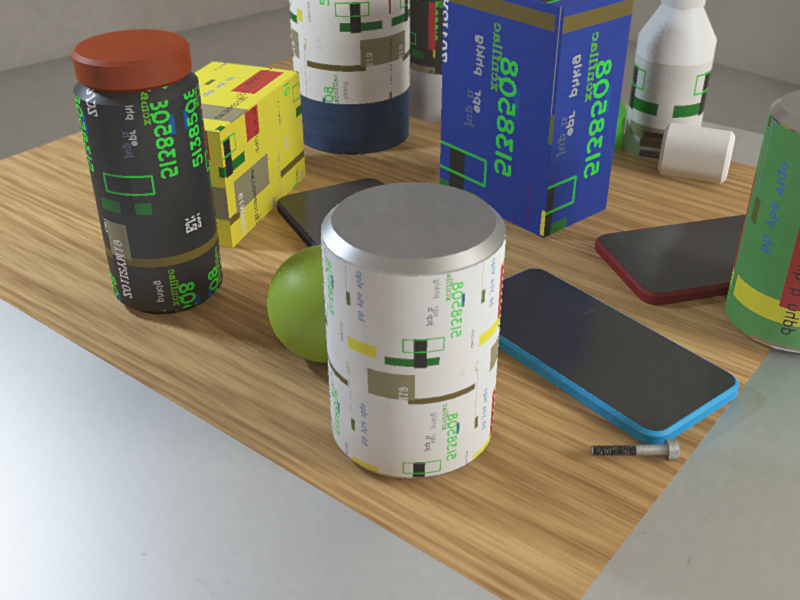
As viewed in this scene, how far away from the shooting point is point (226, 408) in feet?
1.434

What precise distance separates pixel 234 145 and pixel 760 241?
0.300m

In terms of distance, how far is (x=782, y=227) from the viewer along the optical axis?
441mm

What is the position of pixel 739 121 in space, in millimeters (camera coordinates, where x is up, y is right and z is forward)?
(605, 1151, 3099)

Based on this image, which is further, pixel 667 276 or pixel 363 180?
pixel 363 180

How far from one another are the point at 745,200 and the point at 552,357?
0.249m

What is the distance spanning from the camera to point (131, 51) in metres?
0.440

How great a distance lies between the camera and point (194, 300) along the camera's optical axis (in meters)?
0.502

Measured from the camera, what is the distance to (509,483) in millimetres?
394

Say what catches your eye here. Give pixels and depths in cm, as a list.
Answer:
- can (412, 326): 34.8 cm
- charger (691, 151): 63.2 cm

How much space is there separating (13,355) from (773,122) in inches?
15.59

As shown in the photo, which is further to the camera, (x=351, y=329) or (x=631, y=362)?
(x=631, y=362)

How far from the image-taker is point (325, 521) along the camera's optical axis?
37.6cm

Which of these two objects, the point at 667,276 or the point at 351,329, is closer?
the point at 351,329

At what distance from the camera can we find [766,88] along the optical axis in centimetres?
337.2

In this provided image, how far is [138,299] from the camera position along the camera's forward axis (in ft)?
1.624

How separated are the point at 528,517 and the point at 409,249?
0.407ft

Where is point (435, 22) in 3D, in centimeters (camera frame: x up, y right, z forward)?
(21.3, 2.7, 70.0)
